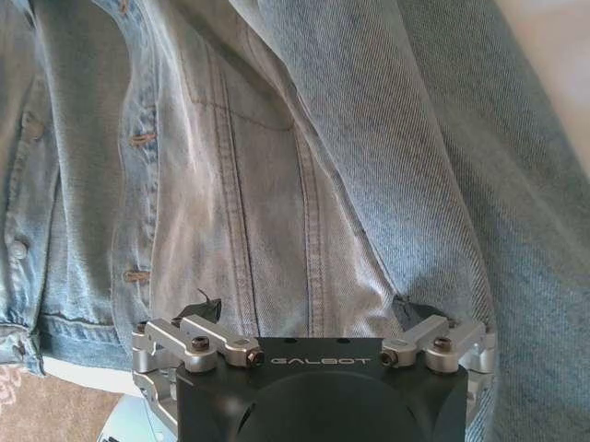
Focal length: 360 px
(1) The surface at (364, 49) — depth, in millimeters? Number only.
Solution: 186
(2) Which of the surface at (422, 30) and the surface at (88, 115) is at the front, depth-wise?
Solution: surface at (422, 30)
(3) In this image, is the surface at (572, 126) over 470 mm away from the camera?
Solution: no
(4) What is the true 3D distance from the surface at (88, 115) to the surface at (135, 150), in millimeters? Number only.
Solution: 60
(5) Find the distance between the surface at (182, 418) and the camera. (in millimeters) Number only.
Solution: 110
